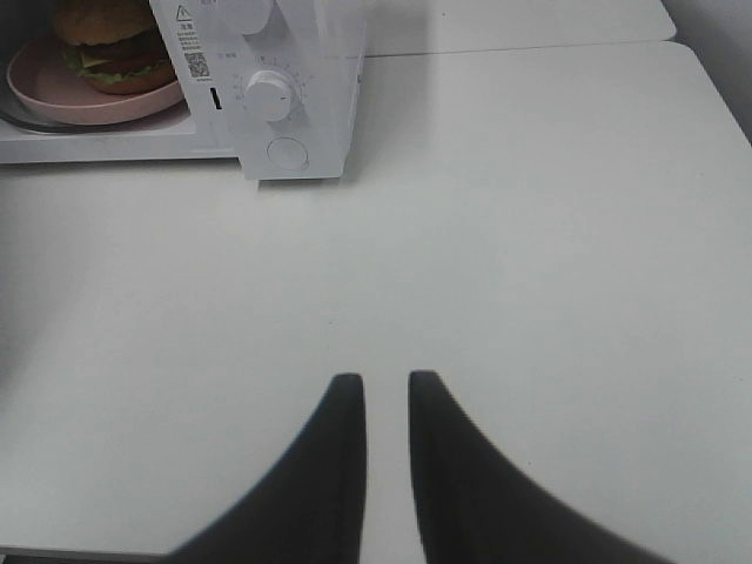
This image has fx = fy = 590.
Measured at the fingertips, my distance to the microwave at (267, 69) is 39 centimetres.
